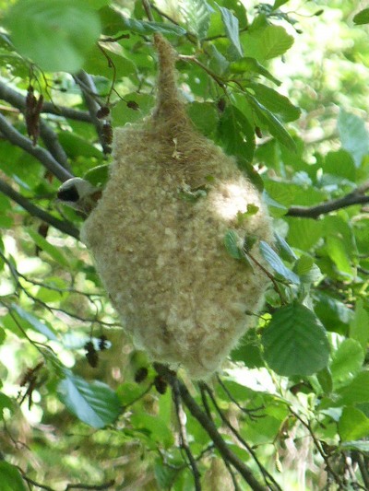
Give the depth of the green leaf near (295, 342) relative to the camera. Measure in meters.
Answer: 0.681
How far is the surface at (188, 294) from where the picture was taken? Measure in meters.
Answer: 0.675
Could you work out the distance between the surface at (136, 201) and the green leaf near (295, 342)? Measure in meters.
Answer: 0.139
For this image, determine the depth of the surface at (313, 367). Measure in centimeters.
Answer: 67.9
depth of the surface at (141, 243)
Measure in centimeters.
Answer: 69.4
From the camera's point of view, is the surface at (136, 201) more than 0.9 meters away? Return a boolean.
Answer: False
